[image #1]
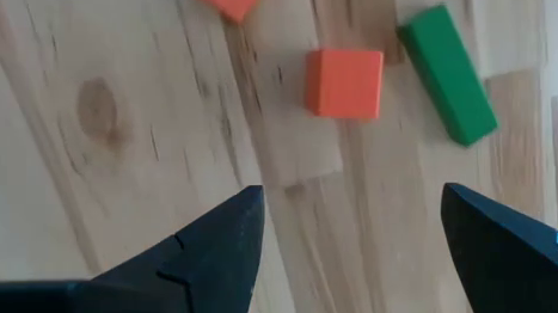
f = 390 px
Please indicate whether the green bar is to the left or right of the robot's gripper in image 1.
right
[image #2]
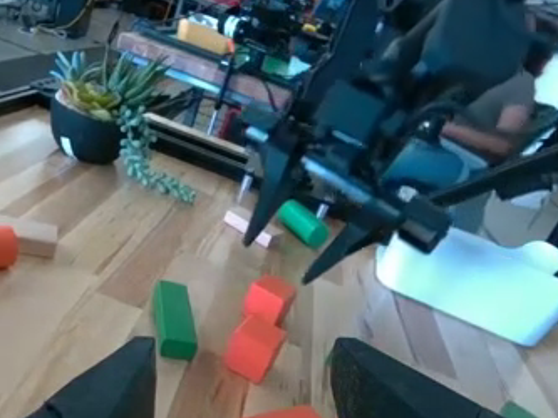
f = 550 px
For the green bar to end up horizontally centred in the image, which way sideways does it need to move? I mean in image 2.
right
